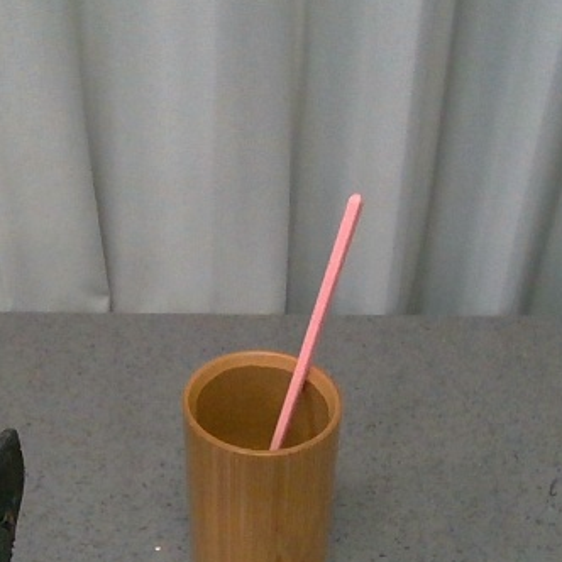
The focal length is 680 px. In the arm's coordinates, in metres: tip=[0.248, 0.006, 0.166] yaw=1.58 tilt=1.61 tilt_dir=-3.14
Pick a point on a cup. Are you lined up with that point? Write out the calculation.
Cup: at (258, 500)
Spot straight below the gripper: below the image
Gap right in the image ≈ 0.001 m
Gap up in the image ≈ 0.167 m
Image right, in the arm's axes = (cos(yaw), sin(yaw)) = (cos(1.58), sin(1.58)) = (-0.009, 1.000)
Image up, in the arm's axes = (-sin(yaw), cos(yaw)) = (-1.000, -0.009)
Move = gap right * image right + gap up * image up = 0.001 * (-0.009, 1.000) + 0.167 * (-1.000, -0.009) = (-0.167, -0.001) m
Target = tip + move = (0.248, 0.006) + (-0.167, -0.001) = (0.081, 0.005) m
Distance to move = sqrt((-0.167)^2 + (-0.001)^2) = 0.167 m
Lined up (within 0.02 m)? 0.167 >= 0.02, so no
